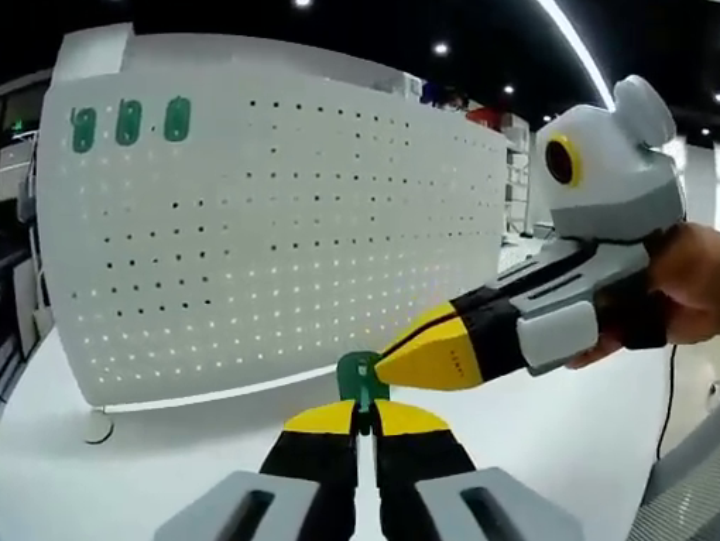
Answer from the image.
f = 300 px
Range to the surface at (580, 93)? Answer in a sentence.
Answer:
As far as I can tell, the surface at (580, 93) is 307.6 centimeters from the camera.
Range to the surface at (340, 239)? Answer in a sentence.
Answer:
As far as I can tell, the surface at (340, 239) is 35.5 centimeters from the camera.
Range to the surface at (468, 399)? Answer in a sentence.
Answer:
As far as I can tell, the surface at (468, 399) is 33.4 centimeters from the camera.
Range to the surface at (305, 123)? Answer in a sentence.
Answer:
As far as I can tell, the surface at (305, 123) is 29.3 centimeters from the camera.
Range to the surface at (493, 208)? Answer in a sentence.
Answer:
As far as I can tell, the surface at (493, 208) is 51.3 centimeters from the camera.
